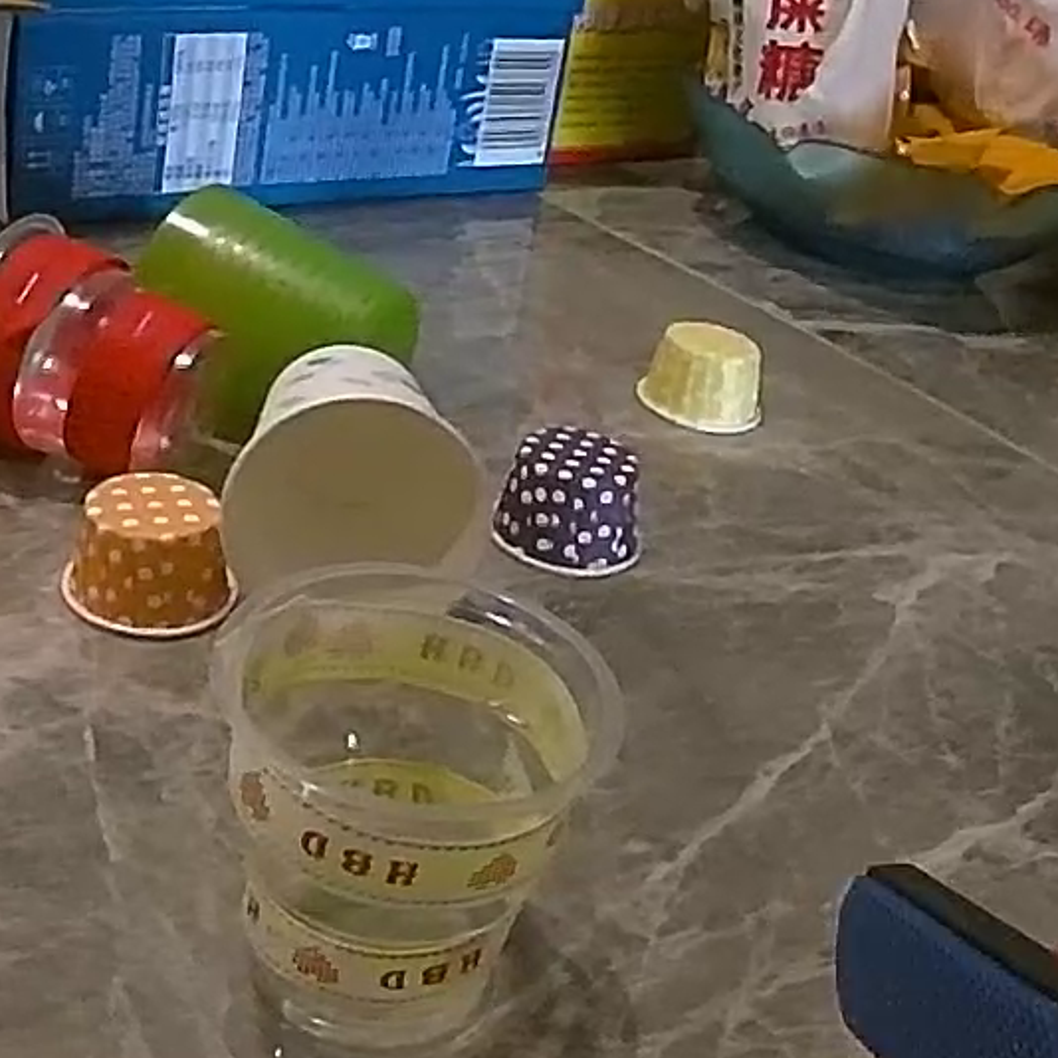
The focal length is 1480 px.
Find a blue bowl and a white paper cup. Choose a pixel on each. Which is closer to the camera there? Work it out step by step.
Blue bowl: pixel (868, 211), depth ≈ 69.7 cm
White paper cup: pixel (351, 470), depth ≈ 38.2 cm
Compare the depths: 38.2 < 69.7
Closer to the camera: white paper cup
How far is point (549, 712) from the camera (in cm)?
27.6
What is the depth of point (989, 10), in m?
0.690
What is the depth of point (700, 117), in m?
0.741
